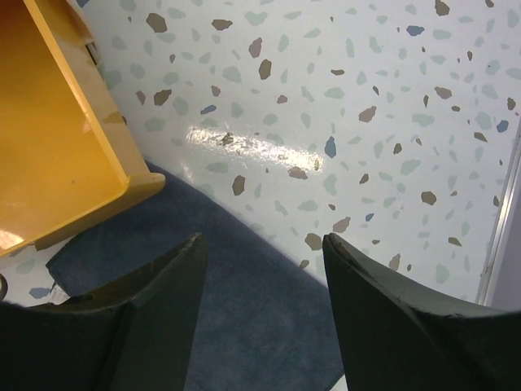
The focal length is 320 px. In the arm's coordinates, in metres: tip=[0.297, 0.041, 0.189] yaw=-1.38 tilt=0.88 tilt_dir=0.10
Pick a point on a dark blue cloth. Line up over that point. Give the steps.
Dark blue cloth: pixel (266, 336)
Going straight down, the gripper lands at: (246, 217)
Error right in the picture: about 0.020 m
Error up in the picture: about -0.122 m
Picture right, in the arm's axes = (cos(yaw), sin(yaw)) = (cos(-1.38), sin(-1.38)) = (0.190, -0.982)
Picture up, in the arm's axes = (-sin(yaw), cos(yaw)) = (0.982, 0.190)
Move = error right * picture right + error up * picture up = 0.020 * (0.190, -0.982) + (-0.122) * (0.982, 0.190) = (-0.116, -0.043) m
New position = tip + move = (0.297, 0.041) + (-0.116, -0.043) = (0.181, -0.002) m
Distance to move = sqrt((-0.116)^2 + (-0.043)^2) = 0.124 m
Lined up already (within 0.02 m)? 0.124 >= 0.02, so no
